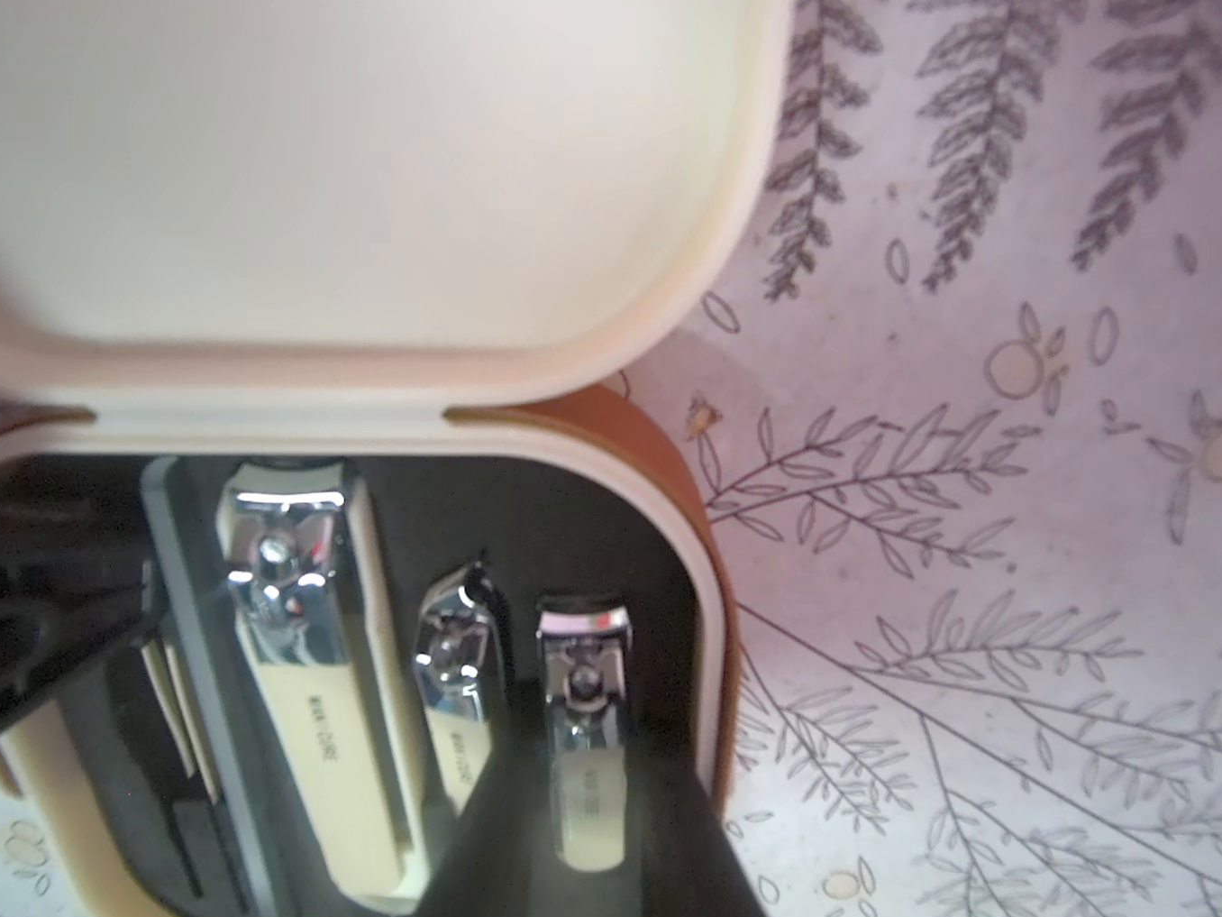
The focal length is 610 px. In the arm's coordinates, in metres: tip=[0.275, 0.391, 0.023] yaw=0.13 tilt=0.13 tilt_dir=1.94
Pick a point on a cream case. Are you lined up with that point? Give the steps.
Cream case: at (247, 171)
Spot straight below the gripper: (587, 761)
Gap right in the picture ≈ -0.036 m
Gap up in the picture ≈ 0.081 m
Picture right, in the arm's axes = (cos(yaw), sin(yaw)) = (cos(0.13), sin(0.13)) = (0.992, 0.130)
Picture up, in the arm's axes = (-sin(yaw), cos(yaw)) = (-0.130, 0.992)
Move = gap right × picture right + gap up × picture up = -0.036 × (0.992, 0.130) + 0.081 × (-0.130, 0.992) = (-0.046, 0.076) m
Goal = tip + move = (0.275, 0.391) + (-0.046, 0.076) = (0.229, 0.467) m
Distance to move = √((-0.046)² + 0.076²) = 0.089 m
Lined up (within 0.02 m)? 0.089 ≥ 0.02, so no
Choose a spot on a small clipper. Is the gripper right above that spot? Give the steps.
Small clipper: at (584, 626)
Spot straight below the gripper: (587, 761)
Gap right in the picture ≈ -0.001 m
Gap up in the picture ≈ 0.023 m
Picture right, in the arm's axes = (cos(yaw), sin(yaw)) = (cos(0.13), sin(0.13)) = (0.992, 0.130)
Picture up, in the arm's axes = (-sin(yaw), cos(yaw)) = (-0.130, 0.992)
Move = gap right × picture right + gap up × picture up = -0.001 × (0.992, 0.130) + 0.023 × (-0.130, 0.992) = (-0.004, 0.023) m
Goal = tip + move = (0.275, 0.391) + (-0.004, 0.023) = (0.271, 0.414) m
Distance to move = √((-0.004)² + 0.023²) = 0.023 m
Lined up (within 0.02 m)? 0.023 ≥ 0.02, so no
